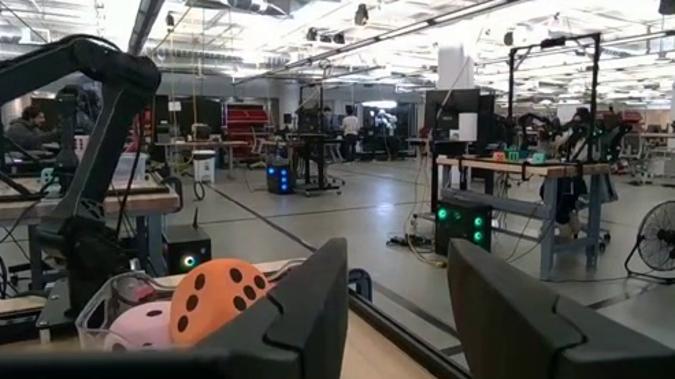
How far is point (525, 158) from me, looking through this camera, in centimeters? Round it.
310 centimeters

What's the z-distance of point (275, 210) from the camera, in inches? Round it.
204 inches

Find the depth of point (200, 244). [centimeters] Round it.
256 centimeters

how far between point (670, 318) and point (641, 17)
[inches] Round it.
158 inches

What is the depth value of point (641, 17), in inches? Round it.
191 inches

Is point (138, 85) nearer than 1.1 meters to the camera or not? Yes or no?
Yes

